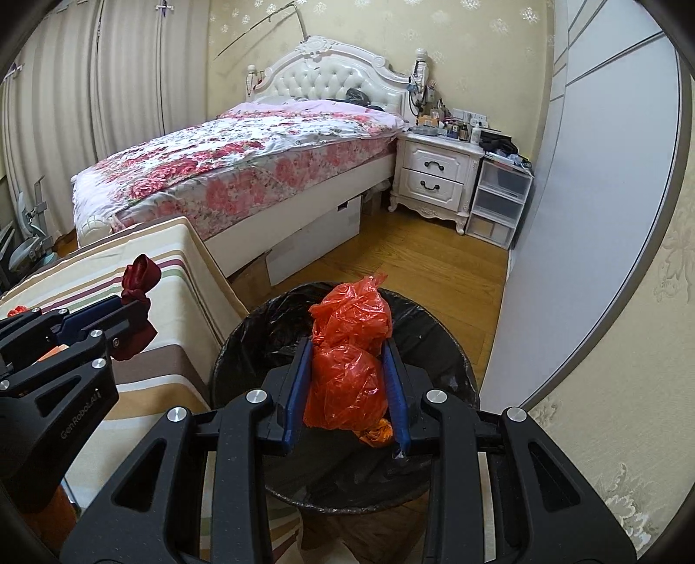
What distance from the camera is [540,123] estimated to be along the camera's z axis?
1227mm

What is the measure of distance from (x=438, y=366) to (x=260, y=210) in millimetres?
792

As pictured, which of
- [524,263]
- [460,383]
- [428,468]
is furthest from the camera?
[524,263]

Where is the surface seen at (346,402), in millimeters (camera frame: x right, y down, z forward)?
(-1, 51, 103)

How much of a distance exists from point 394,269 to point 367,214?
1.695 ft

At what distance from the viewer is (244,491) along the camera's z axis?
0.04m

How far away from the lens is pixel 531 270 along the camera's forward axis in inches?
30.69

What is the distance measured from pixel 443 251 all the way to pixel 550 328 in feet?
3.54

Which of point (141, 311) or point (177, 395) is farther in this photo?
point (177, 395)

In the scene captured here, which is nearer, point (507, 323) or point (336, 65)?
point (507, 323)

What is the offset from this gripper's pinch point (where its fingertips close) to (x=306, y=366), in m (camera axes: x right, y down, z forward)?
(-0.018, -0.002, -0.029)

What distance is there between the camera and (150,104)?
5.729 ft

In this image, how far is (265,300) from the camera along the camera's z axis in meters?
1.14

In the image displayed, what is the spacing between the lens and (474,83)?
1349 millimetres

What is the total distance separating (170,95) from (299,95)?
152.3 cm

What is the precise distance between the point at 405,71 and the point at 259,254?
5.734 ft

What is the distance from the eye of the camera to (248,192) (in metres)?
0.79

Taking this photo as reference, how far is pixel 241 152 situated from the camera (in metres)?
0.74

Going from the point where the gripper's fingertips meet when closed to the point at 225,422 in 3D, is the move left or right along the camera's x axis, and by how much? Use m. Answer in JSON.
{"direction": "left", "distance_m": 0.036}

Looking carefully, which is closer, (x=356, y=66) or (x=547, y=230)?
(x=547, y=230)

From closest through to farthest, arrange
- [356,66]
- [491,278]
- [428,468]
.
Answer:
[428,468]
[491,278]
[356,66]

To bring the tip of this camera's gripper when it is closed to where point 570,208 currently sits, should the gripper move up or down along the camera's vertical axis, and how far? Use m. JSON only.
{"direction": "up", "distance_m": 0.221}

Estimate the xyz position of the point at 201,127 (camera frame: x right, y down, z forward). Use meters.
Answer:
(-1.068, -1.110, 1.505)

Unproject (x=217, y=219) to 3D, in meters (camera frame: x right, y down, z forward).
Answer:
(-0.395, -0.184, 0.729)

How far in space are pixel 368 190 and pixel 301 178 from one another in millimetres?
645

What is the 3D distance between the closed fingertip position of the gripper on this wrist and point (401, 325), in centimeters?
21.3

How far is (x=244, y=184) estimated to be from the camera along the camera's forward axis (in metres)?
0.77
